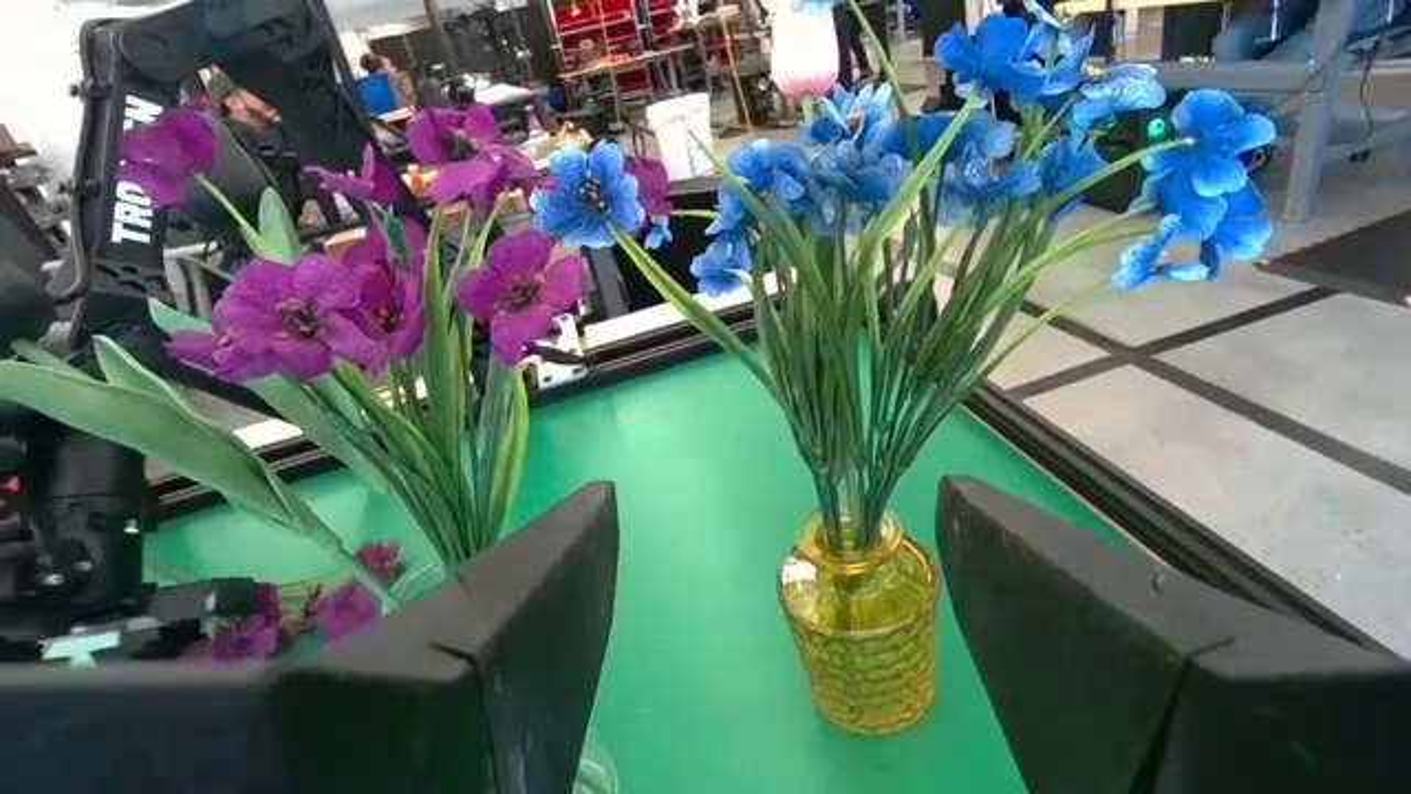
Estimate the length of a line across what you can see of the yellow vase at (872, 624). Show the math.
Actual size ≈ 6.1 cm
Endpoints: (790, 624), (935, 624)
Size in pixels = 935 - 790 = 145 px
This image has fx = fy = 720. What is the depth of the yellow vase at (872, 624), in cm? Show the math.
Distance = focal length * actual size / size in pixels = 720 * 6.1 / 145 = 30.3 cm
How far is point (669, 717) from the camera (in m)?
0.36
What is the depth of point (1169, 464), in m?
1.61
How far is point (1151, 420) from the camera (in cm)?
176.0
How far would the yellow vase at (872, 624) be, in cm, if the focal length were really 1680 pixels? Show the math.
Distance = focal length * actual size / size in pixels = 1680 * 6.1 / 145 = 70.7 cm
